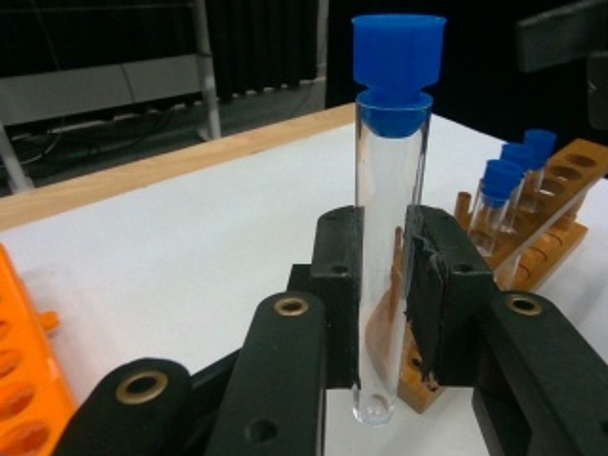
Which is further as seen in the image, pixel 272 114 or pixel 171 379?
pixel 272 114

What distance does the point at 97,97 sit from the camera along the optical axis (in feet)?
5.28

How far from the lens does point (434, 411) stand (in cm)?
22.1

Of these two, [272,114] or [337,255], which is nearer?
[337,255]

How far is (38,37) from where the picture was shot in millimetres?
1653

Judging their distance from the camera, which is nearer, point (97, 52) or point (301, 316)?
point (301, 316)

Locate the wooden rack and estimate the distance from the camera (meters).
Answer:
[565, 175], 0.274 meters

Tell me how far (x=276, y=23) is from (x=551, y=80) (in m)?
1.82

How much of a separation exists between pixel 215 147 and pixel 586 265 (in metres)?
0.43

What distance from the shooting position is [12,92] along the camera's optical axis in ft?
4.73

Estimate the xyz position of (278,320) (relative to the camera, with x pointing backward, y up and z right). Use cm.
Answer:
(-6.9, -1.5, -0.4)

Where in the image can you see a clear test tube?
(394, 219)

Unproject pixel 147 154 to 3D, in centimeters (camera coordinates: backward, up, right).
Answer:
(-185.0, 31.5, -67.0)

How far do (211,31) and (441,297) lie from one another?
2338mm

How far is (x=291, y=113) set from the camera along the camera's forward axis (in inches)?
89.55

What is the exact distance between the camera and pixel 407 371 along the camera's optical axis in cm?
22.3

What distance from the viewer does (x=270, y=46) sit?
237.7 cm

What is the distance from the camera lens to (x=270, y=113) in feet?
7.44

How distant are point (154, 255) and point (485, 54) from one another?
0.94 meters
